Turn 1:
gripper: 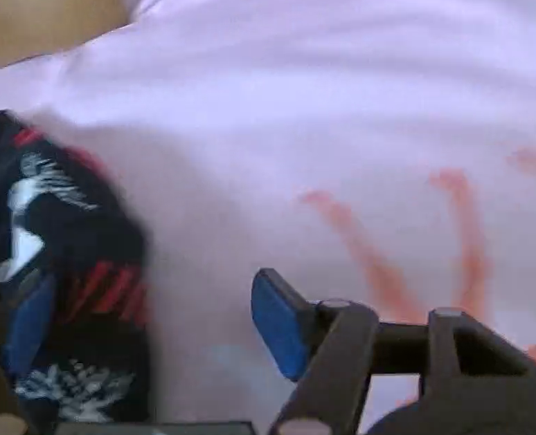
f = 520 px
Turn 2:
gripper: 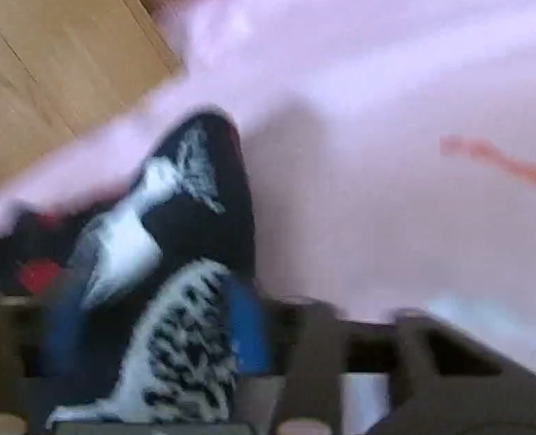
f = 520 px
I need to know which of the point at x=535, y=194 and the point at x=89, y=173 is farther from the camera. the point at x=89, y=173
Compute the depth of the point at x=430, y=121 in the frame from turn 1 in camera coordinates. ~0.206 m
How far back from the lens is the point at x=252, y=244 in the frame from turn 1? ~0.187 m
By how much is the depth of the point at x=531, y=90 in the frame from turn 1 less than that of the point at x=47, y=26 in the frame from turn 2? 0.094 m
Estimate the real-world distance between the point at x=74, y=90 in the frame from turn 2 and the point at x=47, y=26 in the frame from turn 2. ~0.049 m
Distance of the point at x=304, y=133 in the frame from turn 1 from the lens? ~0.215 m
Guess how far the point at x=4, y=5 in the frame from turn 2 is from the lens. ~0.285 m
